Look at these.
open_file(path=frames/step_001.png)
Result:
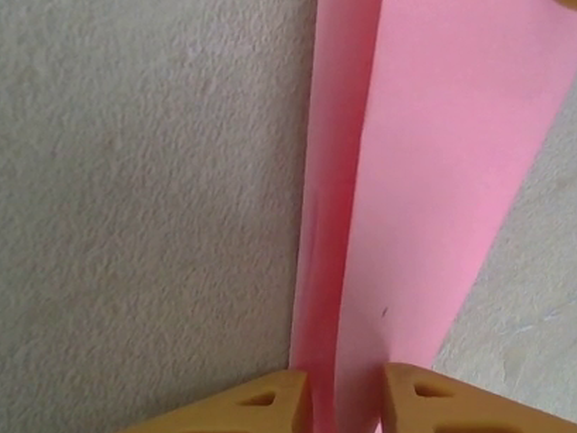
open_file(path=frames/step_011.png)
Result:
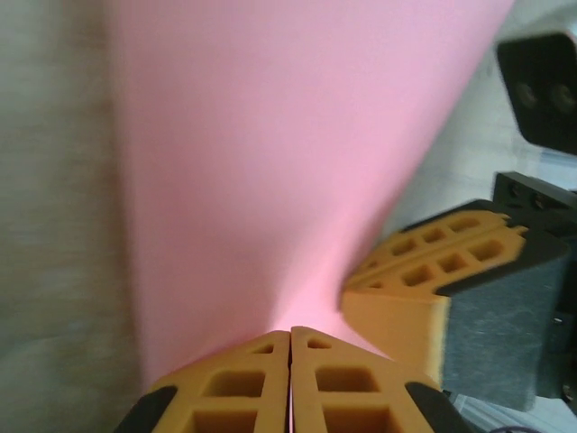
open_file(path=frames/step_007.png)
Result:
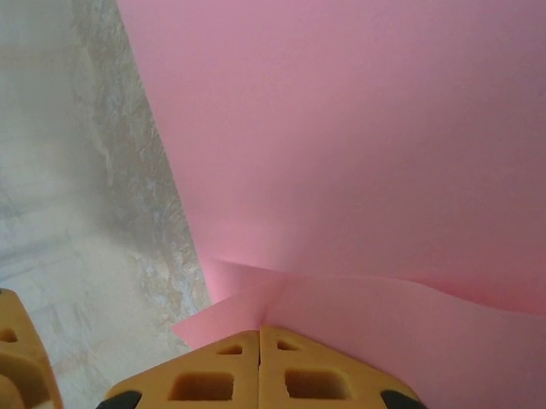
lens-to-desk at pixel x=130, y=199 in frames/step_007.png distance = 5 inches
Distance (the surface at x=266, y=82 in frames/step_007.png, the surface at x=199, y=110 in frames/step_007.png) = 1 inch
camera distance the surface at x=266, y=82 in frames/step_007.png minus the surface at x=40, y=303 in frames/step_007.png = -10 inches
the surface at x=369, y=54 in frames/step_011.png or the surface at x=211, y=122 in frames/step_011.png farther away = the surface at x=369, y=54 in frames/step_011.png
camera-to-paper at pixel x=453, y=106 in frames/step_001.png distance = 4 inches
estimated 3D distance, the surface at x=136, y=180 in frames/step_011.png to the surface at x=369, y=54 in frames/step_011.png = 3 inches
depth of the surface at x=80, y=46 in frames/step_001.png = 3 inches
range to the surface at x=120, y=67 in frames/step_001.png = 3 inches
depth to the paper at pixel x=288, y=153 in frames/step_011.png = 3 inches
